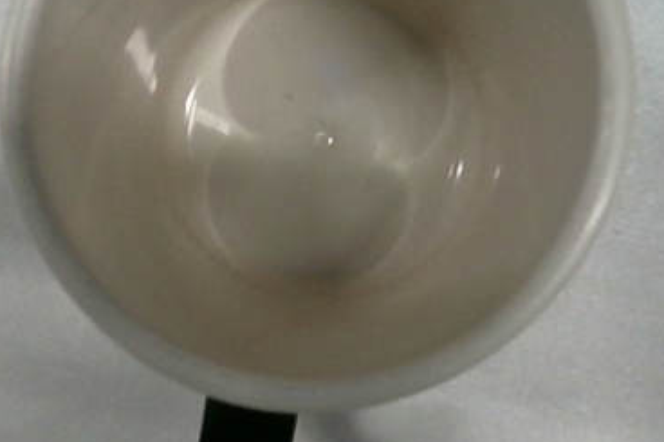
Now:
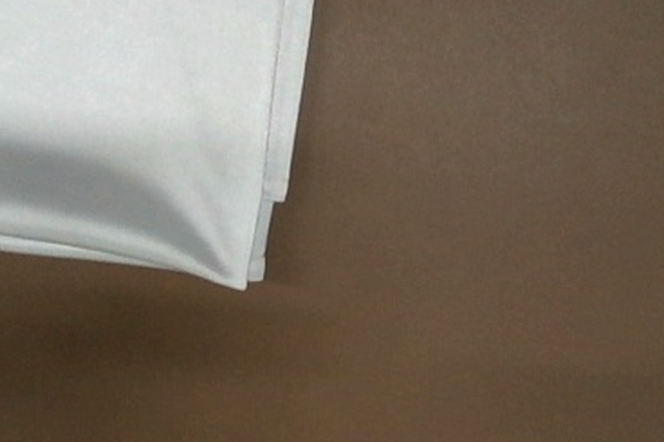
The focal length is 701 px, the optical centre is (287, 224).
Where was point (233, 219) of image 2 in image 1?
out of view
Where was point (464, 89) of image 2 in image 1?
out of view
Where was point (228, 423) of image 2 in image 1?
out of view
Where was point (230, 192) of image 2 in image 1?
out of view
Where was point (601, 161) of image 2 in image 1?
out of view
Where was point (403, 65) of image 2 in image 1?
out of view
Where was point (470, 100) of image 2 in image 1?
out of view
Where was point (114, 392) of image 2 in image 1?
out of view
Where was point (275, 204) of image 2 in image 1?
out of view
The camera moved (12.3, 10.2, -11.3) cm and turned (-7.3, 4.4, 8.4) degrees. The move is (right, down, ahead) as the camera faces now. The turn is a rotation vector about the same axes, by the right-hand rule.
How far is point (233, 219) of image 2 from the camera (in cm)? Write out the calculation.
Match in image 1: out of view, so can't triangulate
Depth by eye ≈ 30.9 cm
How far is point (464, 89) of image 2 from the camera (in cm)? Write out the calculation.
Match in image 1: out of view, so can't triangulate
Depth by eye ≈ 31.5 cm
